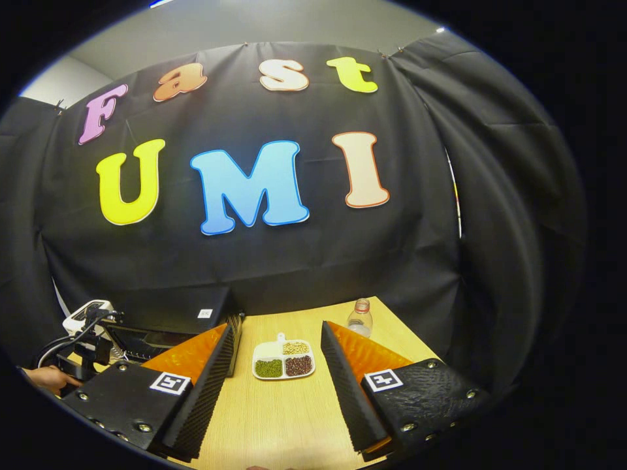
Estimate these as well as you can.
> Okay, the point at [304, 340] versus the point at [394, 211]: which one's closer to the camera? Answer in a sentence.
Between the point at [304, 340] and the point at [394, 211], the one that comes first in depth is the point at [304, 340].
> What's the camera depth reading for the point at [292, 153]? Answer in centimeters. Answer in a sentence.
The point at [292, 153] has a depth from the camera of 61.6 cm.
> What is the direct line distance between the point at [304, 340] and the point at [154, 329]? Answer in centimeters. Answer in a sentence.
As the crow flies, the point at [304, 340] to the point at [154, 329] is 41.0 cm.
